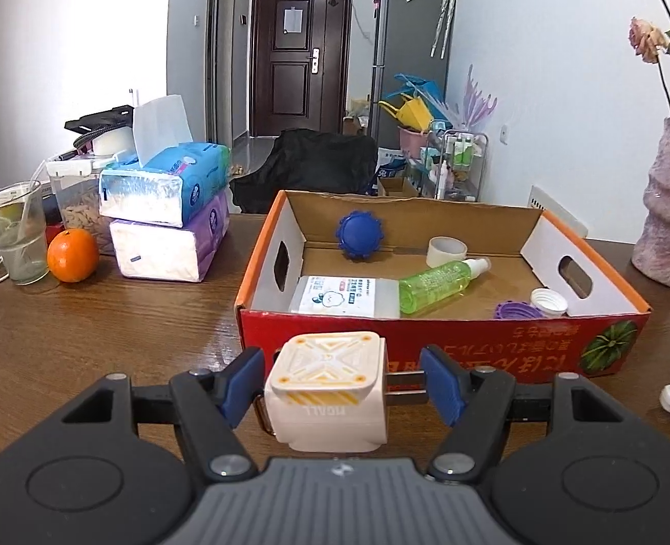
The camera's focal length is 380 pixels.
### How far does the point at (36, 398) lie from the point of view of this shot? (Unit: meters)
0.22

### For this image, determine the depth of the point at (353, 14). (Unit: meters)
3.68

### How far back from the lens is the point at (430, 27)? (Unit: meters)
2.37

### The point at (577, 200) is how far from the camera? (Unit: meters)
1.06

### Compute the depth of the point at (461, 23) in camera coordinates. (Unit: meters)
2.14

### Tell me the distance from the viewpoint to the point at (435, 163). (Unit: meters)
1.99

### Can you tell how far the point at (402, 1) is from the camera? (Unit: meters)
2.28

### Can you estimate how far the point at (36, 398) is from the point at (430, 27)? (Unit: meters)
3.03

